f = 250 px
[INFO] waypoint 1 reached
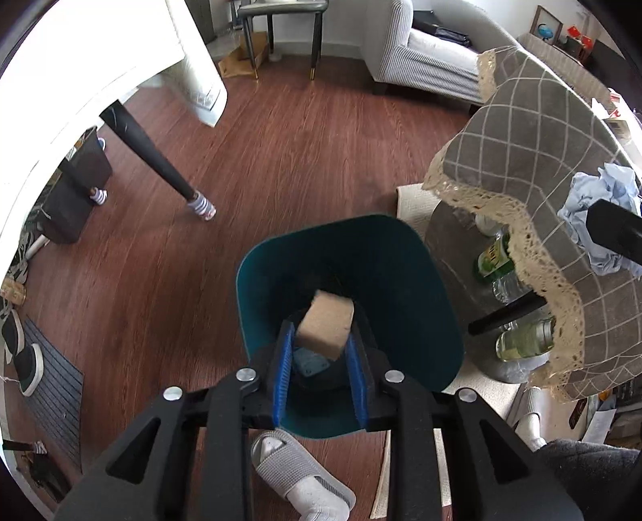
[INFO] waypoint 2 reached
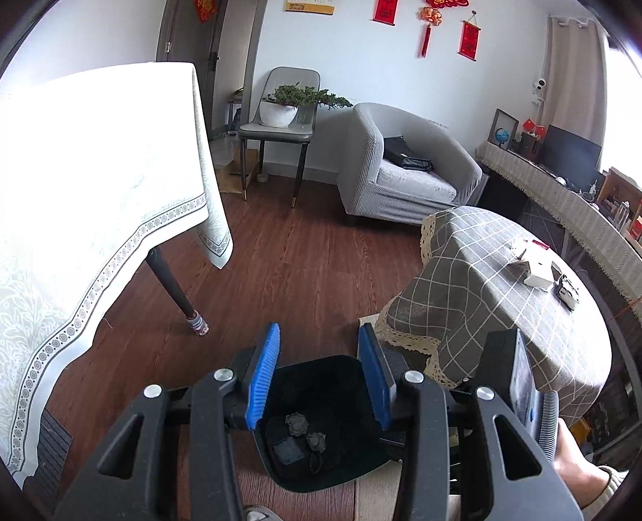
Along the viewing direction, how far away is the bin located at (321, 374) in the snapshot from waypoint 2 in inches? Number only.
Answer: 17.8
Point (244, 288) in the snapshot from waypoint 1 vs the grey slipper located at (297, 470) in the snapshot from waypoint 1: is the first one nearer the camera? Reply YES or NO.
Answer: YES
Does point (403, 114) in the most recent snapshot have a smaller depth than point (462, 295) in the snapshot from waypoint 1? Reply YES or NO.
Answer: NO
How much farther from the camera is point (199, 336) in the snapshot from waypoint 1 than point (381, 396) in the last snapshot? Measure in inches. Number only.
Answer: 16.3
